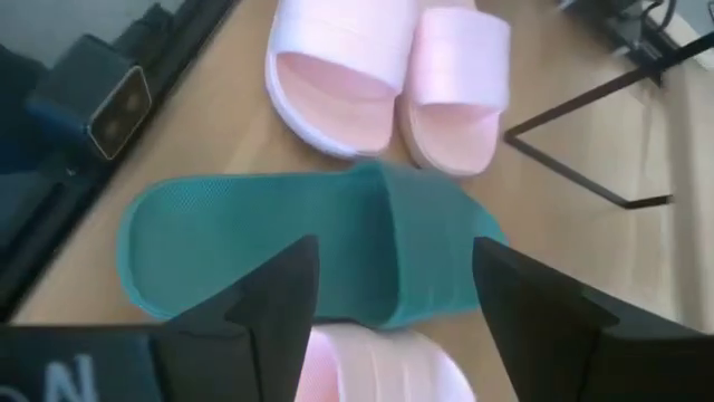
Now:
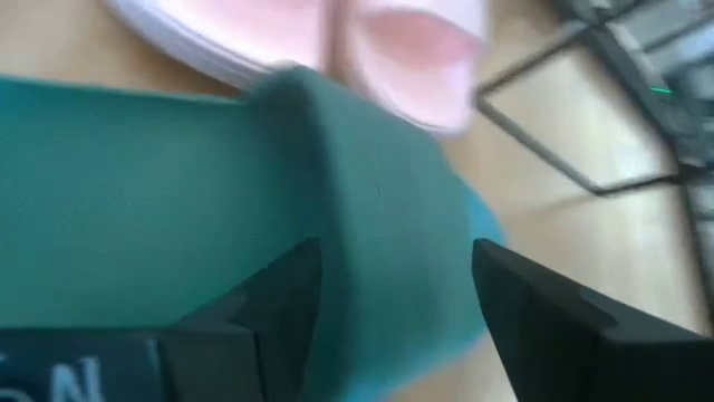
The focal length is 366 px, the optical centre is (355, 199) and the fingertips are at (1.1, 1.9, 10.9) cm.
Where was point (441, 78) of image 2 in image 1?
[473, 132]
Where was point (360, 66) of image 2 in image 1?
[415, 135]
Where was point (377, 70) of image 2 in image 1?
[426, 135]
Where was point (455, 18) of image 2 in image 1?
[478, 100]
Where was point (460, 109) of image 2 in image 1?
[486, 154]
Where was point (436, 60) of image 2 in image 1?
[470, 119]
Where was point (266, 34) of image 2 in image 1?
[359, 128]
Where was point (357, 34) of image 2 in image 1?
[414, 115]
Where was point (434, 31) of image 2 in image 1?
[466, 109]
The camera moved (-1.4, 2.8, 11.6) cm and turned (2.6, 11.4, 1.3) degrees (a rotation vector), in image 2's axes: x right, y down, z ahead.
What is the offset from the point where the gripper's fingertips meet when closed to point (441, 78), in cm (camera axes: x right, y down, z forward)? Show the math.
In image 1: (473, 132)
Lens distortion: small
With the camera's turn undone = (473, 132) rotated by (-2.6, -11.4, -1.3) degrees = (395, 150)
Shift in y = 150 − 78 = 72 px
Pixels from centre = 150 − 199 = -49 px
Depth = (focal length × move down − pixels from centre × move ahead) / shift = (366 × 2.8 − (-49) × 11.6) / 72 = (1024.8 − (-568.4)) / 72 = 1593.2 / 72 = 22.1 cm
Right of the camera = (x − centre x) × depth / focal length = (441 − 355) × 22.1 / 366 = 5.2 cm
Down from the camera = (y − centre y) × depth / focal length = (78 − 199) × 22.1 / 366 = -7.3 cm
From the fingertips = (right, down, depth) − fingertips = (5.2, -7.3, 22.1) − (1.1, 1.9, 10.9) = (4.1, -9.2, 11.2) cm
If I closed now, would that point be between the fingertips? no
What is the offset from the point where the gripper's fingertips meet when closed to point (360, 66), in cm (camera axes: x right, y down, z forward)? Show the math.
In image 1: (415, 135)
Lens distortion: small
With the camera's turn undone = (415, 135) rotated by (-2.6, -11.4, -1.3) degrees = (340, 152)
Shift in y = 152 − 66 = 86 px
Pixels from centre = 152 − 199 = -47 px
Depth = (focal length × move down − pixels from centre × move ahead) / shift = (366 × 2.8 − (-47) × 11.6) / 86 = (1024.8 − (-545.2)) / 86 = 1570 / 86 = 18.3 cm
Right of the camera = (x − centre x) × depth / focal length = (360 − 355) × 18.3 / 366 = 0.2 cm
Down from the camera = (y − centre y) × depth / focal length = (66 − 199) × 18.3 / 366 = -6.7 cm
From the fingertips = (right, down, depth) − fingertips = (0.2, -6.7, 18.3) − (1.1, 1.9, 10.9) = (-0.9, -8.6, 7.4) cm
If I closed now, would that point be between the fingertips? no
